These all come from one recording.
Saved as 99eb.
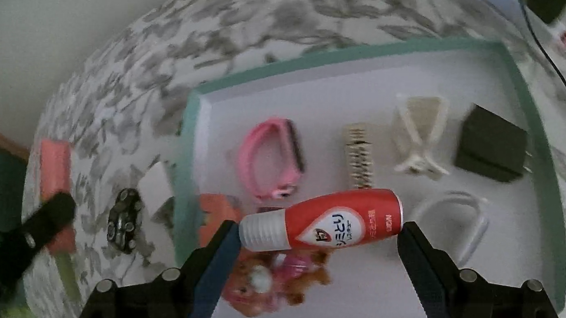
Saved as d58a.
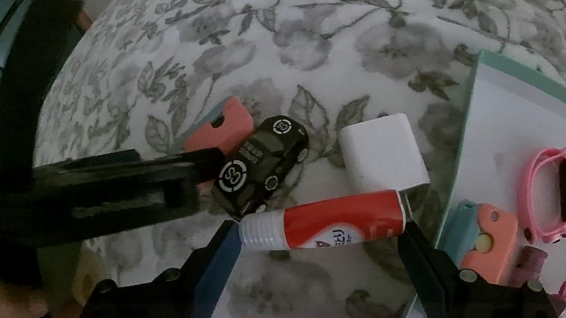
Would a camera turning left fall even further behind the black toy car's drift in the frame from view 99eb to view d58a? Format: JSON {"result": "yes"}
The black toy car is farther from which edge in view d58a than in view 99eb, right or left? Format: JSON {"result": "left"}
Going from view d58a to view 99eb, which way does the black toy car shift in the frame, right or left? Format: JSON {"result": "left"}
